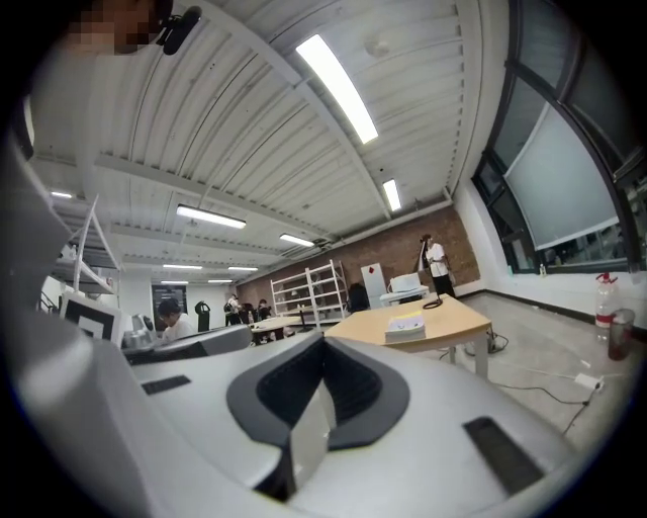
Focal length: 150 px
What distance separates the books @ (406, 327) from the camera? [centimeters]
63.1 cm.

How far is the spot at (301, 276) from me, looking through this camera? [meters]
5.272 m.

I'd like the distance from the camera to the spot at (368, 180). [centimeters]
241.4 cm.

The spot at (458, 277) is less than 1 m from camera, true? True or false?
False.

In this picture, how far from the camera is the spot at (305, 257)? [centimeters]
552.3 cm.

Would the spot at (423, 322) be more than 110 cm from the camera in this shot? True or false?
False.

